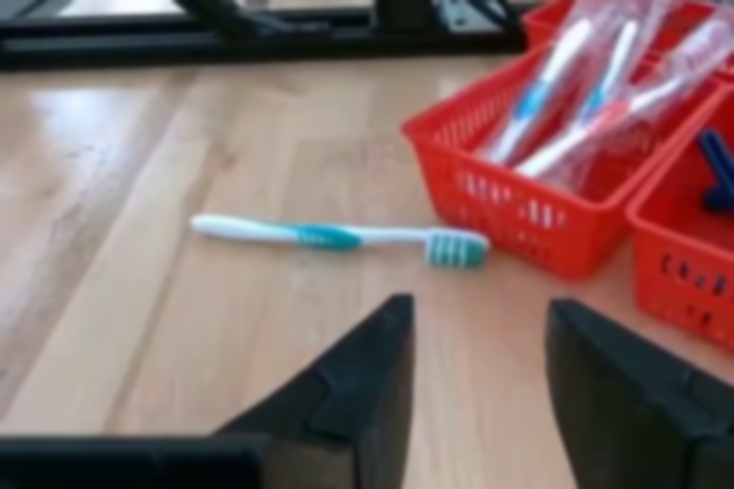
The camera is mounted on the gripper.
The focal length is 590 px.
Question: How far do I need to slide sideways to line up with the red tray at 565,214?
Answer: right 0.052m

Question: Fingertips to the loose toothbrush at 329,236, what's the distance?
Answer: 0.202m

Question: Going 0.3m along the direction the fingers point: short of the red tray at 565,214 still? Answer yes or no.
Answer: no

